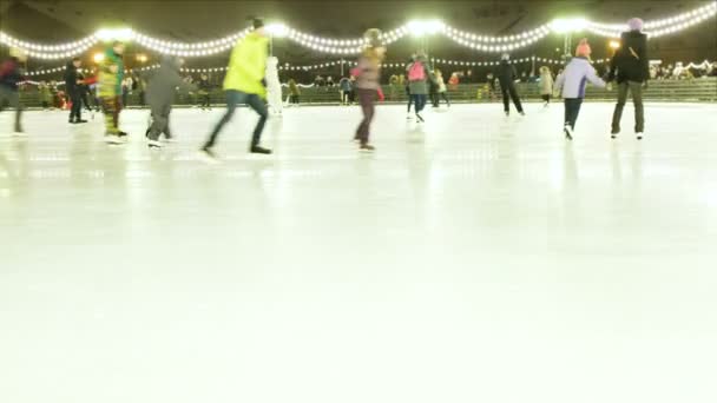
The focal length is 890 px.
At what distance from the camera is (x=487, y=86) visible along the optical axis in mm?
36594

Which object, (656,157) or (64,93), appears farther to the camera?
(64,93)

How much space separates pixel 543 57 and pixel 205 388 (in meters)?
48.4

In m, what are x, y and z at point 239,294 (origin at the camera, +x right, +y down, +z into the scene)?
(-0.41, 0.32, 3.08)

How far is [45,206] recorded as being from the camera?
556 centimetres

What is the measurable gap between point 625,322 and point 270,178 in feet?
15.4

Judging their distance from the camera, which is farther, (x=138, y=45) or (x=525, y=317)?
(x=138, y=45)

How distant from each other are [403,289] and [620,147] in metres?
7.35

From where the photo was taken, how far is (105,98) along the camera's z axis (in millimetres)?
11797

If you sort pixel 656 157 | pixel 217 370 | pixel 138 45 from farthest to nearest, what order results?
pixel 138 45, pixel 656 157, pixel 217 370

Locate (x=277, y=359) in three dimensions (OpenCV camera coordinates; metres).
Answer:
(-0.21, 0.41, 2.31)

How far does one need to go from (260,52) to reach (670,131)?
22.8 ft

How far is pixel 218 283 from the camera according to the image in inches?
128

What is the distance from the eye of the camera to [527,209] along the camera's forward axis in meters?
5.12

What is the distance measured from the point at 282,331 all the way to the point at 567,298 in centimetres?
100

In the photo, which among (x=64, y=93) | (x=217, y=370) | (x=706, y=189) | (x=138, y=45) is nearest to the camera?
(x=217, y=370)

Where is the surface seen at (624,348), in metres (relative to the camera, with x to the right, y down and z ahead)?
(0.71, 0.39, 2.39)

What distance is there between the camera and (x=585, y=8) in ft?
170

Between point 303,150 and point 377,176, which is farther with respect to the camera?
point 303,150

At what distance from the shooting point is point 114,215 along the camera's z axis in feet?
16.7

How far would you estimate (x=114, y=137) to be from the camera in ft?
39.8

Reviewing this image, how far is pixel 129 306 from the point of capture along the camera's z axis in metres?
2.91

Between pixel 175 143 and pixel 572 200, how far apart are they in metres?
7.43
